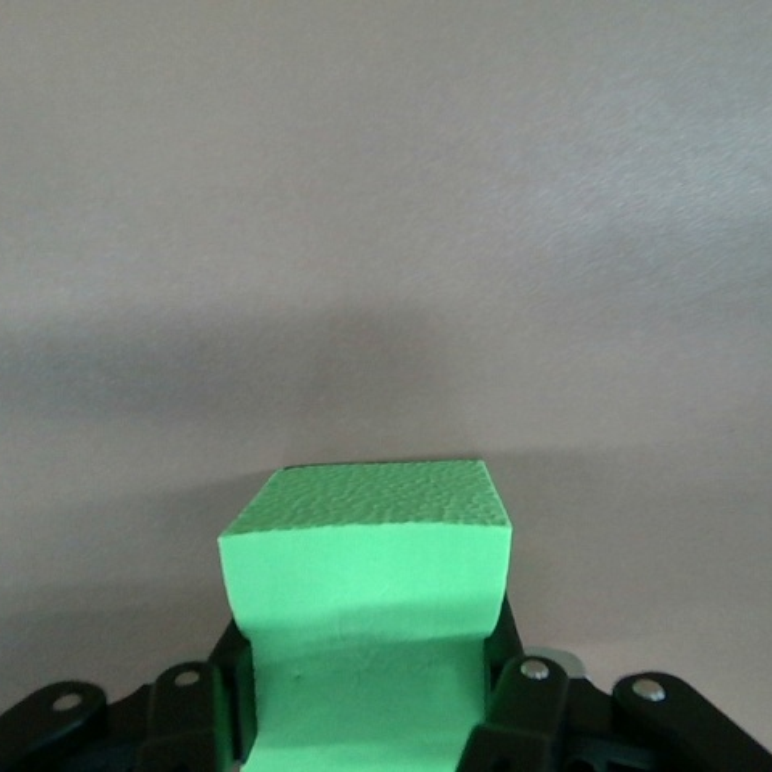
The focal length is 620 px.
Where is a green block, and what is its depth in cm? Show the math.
Position in the image: (365, 570)
Opposite edges: (236, 623), (497, 614)
Apparent size = √((497 - 236)² + (623 - 614)²) = 261 px
True size ≈ 5.3 cm
Depth = focal length · true size / apparent size = 620 · 5.3 / 261 = 12.6 cm
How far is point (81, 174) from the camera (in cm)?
17.2
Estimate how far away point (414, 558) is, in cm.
12.3
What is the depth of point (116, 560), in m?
0.19
